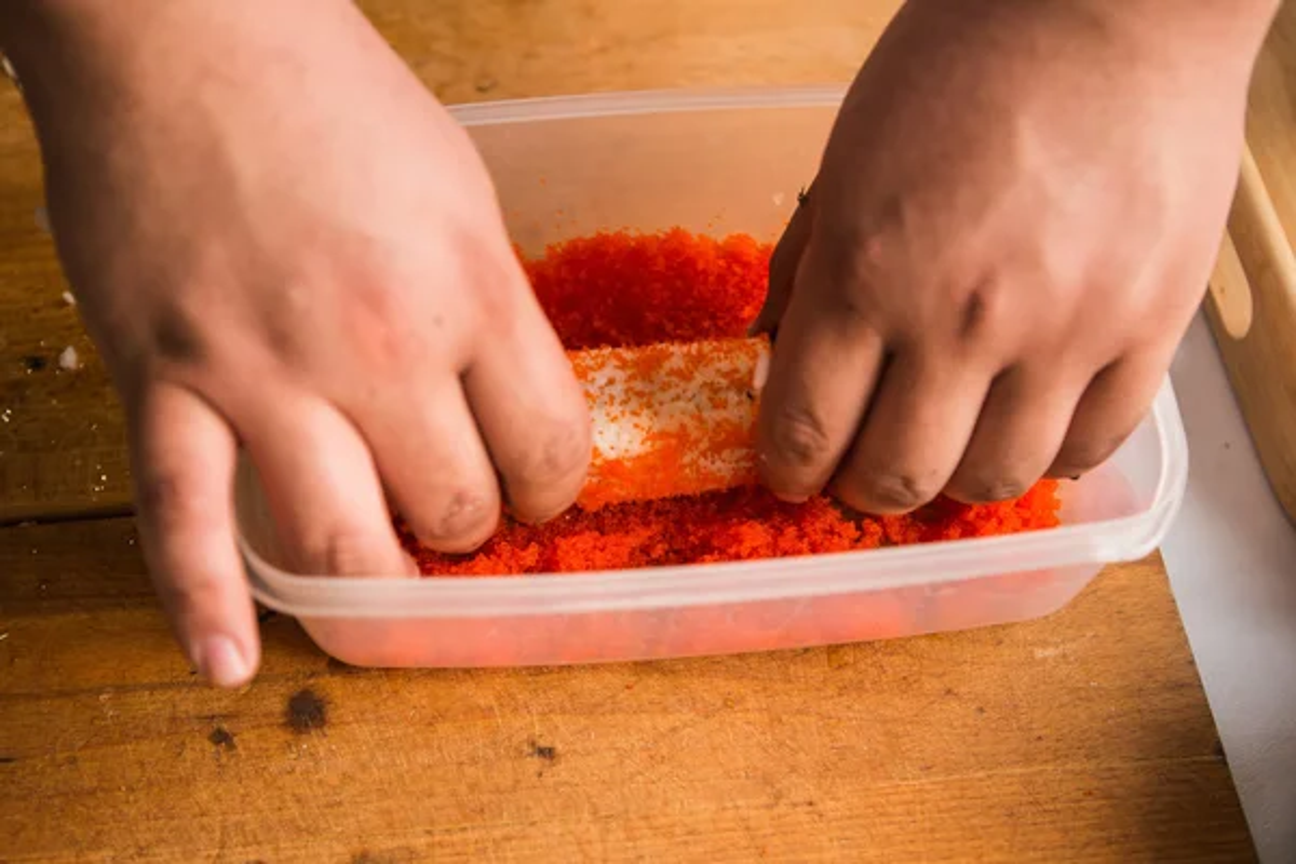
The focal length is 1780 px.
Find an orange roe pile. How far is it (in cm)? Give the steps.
Location: (713, 521)
Endpoints: (525, 262), (1037, 528)
Span in pixels = sqrt((1037 - 525)^2 + (528 - 262)^2) = 577 px
True span: about 14.8 cm
Depth = focal length * true span / span in pixels = 1780 * 14.8 / 577 = 45.7 cm
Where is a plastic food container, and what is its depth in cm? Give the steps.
Location: (711, 599)
Endpoints: (245, 469), (1165, 528)
Span in pixels = sqrt((1165 - 245)^2 + (528 - 469)^2) = 922 px
True span: about 22.6 cm
Depth = focal length * true span / span in pixels = 1780 * 22.6 / 922 = 43.6 cm
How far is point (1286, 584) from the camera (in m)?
0.481
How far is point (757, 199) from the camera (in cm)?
51.8
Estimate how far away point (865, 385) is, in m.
0.389
